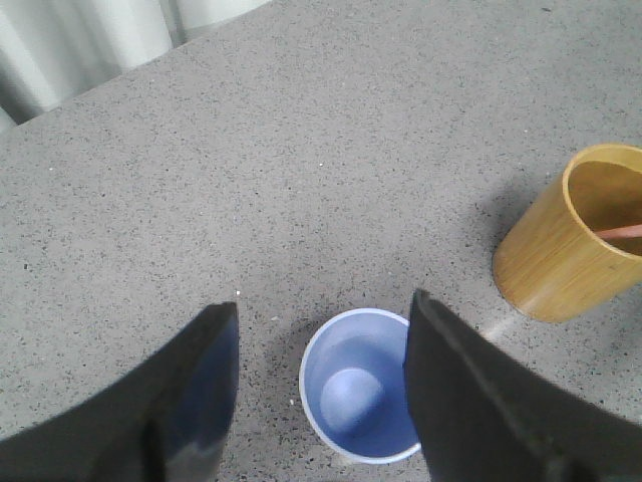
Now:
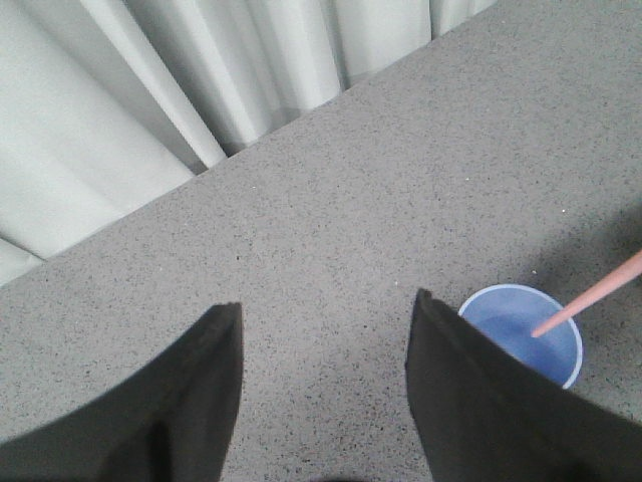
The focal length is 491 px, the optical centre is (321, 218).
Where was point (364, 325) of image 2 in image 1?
hidden
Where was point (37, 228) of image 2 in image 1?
out of view
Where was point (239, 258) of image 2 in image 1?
[27, 267]
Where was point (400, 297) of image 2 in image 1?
[243, 310]
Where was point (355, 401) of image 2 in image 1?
hidden
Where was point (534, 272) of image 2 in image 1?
[389, 273]
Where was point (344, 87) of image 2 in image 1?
[177, 43]
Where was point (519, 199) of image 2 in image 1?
[375, 189]
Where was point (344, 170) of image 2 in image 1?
[175, 149]
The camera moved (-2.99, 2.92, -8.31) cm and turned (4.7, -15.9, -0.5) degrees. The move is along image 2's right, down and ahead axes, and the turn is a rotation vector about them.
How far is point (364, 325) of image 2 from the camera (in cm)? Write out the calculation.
Match in image 1: hidden, so can't triangulate
Depth by eye ≈ 45.6 cm
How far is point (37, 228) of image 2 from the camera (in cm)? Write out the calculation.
Match in image 1: out of view, so can't triangulate
Depth by eye ≈ 54.9 cm
